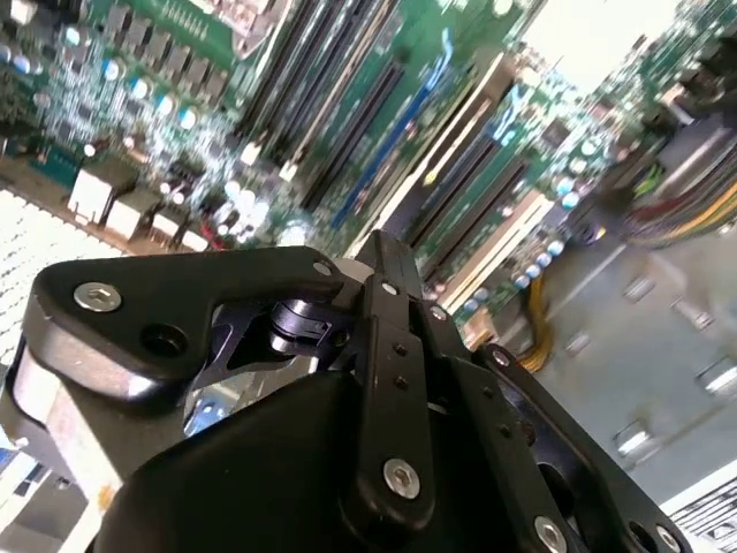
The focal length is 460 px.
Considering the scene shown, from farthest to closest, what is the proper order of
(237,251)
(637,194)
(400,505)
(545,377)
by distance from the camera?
(545,377) → (637,194) → (237,251) → (400,505)

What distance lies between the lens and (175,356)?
0.232 ft

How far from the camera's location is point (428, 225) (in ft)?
0.844

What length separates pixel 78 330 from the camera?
0.210 feet

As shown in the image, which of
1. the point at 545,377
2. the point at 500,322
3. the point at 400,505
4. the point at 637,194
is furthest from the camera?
the point at 500,322

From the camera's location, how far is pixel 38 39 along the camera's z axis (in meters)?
0.223

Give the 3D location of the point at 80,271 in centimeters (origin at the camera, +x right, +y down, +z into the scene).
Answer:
(-4.7, -0.1, 7.3)

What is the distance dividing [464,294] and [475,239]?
33 millimetres

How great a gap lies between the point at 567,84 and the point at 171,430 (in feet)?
0.759

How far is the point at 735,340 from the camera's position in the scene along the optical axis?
0.159 metres

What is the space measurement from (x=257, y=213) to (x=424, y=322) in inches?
6.67

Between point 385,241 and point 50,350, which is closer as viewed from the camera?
point 50,350

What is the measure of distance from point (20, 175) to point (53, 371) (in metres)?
0.225

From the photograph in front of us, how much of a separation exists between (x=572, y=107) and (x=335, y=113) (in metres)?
0.119

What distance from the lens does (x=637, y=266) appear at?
0.711 ft

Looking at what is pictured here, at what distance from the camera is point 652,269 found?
208mm

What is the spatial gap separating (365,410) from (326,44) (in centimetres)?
19.7

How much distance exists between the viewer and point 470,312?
0.931ft

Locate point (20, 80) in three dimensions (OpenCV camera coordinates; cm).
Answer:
(-17.9, -10.1, 23.3)

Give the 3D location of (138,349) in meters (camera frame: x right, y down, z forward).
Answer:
(-0.033, 0.011, 0.066)

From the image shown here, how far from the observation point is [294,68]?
22.3cm

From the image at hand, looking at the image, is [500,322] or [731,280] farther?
[500,322]
